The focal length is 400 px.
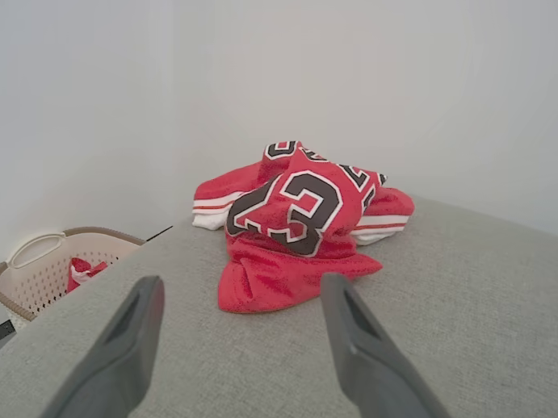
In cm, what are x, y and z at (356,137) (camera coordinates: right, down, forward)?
(13.4, -12.4, 70.8)

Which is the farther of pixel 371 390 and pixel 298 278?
pixel 298 278

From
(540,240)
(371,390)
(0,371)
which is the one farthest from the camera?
(540,240)

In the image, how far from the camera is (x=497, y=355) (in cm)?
26.7

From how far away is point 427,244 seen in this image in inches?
15.05

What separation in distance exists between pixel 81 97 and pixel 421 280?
653 millimetres

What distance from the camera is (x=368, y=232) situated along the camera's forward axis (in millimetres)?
372

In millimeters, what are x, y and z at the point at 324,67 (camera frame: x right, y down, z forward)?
(76, -240, 687)

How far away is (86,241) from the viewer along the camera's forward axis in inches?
29.98

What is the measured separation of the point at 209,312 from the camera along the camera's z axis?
292mm

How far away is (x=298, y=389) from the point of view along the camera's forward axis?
0.789ft

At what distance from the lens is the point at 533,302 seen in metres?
0.32

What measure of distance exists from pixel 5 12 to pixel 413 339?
0.67 meters

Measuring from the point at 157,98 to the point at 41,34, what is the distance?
28.6cm

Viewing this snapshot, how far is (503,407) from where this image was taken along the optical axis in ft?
0.77

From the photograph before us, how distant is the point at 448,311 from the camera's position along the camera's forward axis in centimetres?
30.1

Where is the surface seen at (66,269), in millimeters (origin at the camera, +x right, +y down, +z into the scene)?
(-421, 120, 750)

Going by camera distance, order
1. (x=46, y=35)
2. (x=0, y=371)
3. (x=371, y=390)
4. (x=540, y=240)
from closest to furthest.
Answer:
(x=371, y=390) → (x=0, y=371) → (x=540, y=240) → (x=46, y=35)

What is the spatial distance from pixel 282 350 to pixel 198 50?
0.69 meters

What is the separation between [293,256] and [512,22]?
474 mm

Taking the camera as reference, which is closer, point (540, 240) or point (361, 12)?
point (540, 240)

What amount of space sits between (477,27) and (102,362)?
644mm

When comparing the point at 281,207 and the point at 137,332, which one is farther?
the point at 281,207
